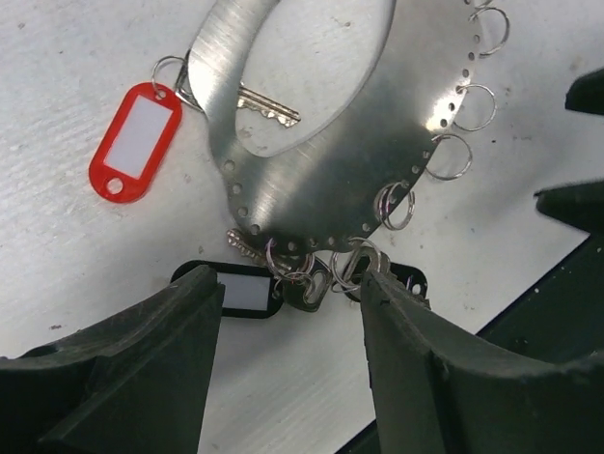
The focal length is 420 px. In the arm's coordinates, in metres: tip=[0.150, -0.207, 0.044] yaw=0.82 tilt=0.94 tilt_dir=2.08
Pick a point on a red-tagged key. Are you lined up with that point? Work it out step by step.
Red-tagged key: pixel (135, 142)
Going straight down, the gripper lands at: (261, 265)
Gap right in the image ≈ -0.051 m
Gap up in the image ≈ 0.049 m
Image right, in the arm's axes = (cos(yaw), sin(yaw)) = (cos(0.82), sin(0.82)) = (0.682, 0.731)
Image up, in the arm's axes = (-sin(yaw), cos(yaw)) = (-0.731, 0.682)
Move = gap right × image right + gap up × image up = -0.051 × (0.682, 0.731) + 0.049 × (-0.731, 0.682) = (-0.071, -0.004) m
Target = tip + move = (0.150, -0.207) + (-0.071, -0.004) = (0.079, -0.211) m
Distance to move = √((-0.071)² + (-0.004)²) = 0.071 m
Lined up (within 0.02 m)? 0.071 ≥ 0.02, so no
